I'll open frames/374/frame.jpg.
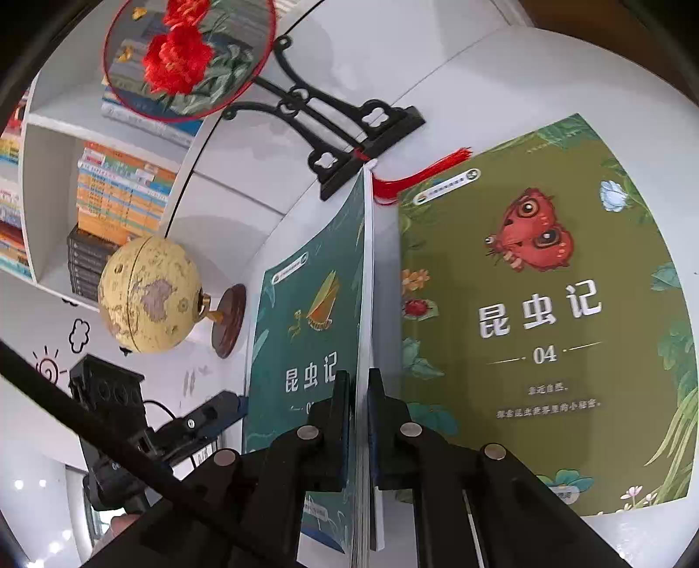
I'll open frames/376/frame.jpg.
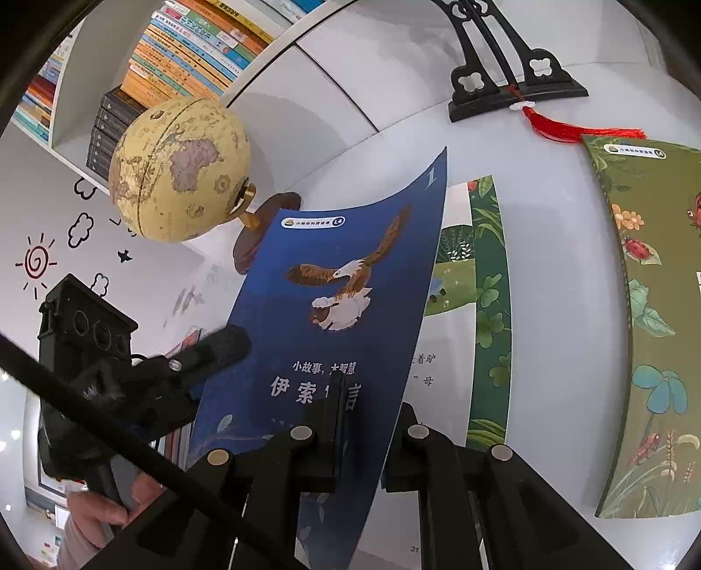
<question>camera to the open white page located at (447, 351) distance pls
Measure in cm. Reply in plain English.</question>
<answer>The open white page located at (447, 351) sits about 12.5 centimetres away.</answer>
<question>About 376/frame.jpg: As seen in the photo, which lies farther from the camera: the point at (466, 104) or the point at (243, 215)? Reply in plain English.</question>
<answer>Farther: the point at (243, 215)</answer>
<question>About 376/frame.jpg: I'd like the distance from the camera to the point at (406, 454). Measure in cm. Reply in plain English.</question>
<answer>The point at (406, 454) sits about 7.5 centimetres away.</answer>
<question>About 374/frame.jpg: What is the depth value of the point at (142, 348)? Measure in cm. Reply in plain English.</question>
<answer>The point at (142, 348) sits about 31.0 centimetres away.</answer>
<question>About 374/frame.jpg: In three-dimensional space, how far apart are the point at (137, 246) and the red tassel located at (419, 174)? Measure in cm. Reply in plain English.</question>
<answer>38.2 centimetres</answer>
